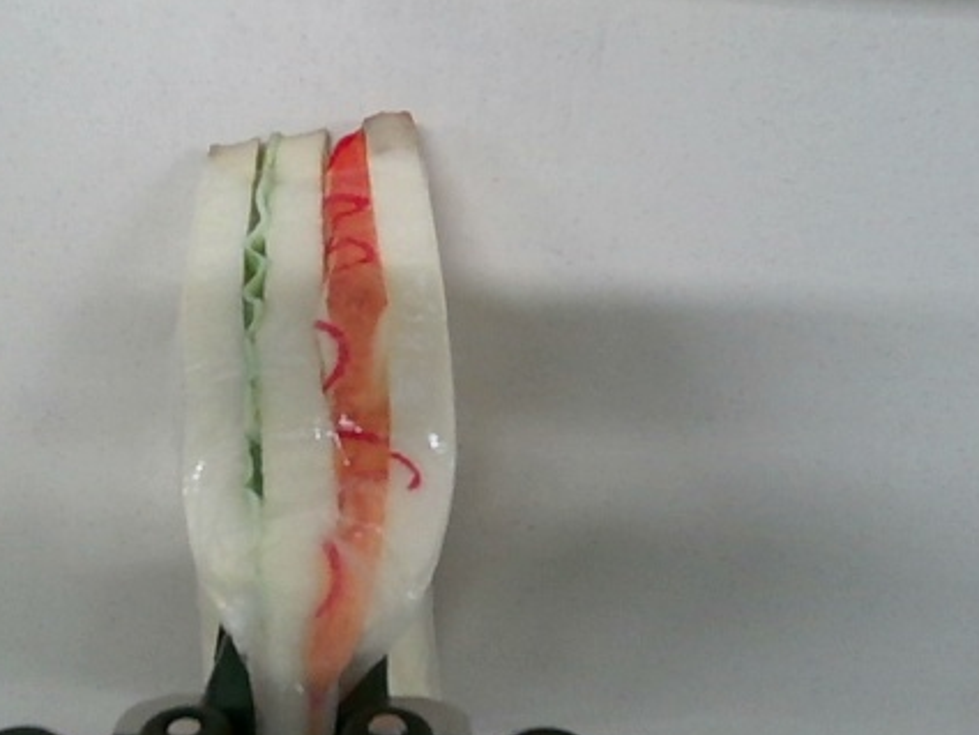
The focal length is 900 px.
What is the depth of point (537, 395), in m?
0.218
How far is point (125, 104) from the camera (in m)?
0.203
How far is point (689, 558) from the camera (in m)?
0.228
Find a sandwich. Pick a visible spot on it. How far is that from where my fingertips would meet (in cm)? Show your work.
Where the fingertips would meet: pixel (313, 657), depth ≈ 16.3 cm
Sandwich: pixel (321, 475), depth ≈ 14.5 cm
Ahead = object depth - fingertip depth = 14.5 - 16.3 = -1.8 cm
Right of the fingertips ≈ 0.3 cm
Down from the fingertips ≈ -3.5 cm
Distance = √(ahead² + right² + down²) = √((-1.8)² + 0.3² + (-3.5)²) = 3.9 cm
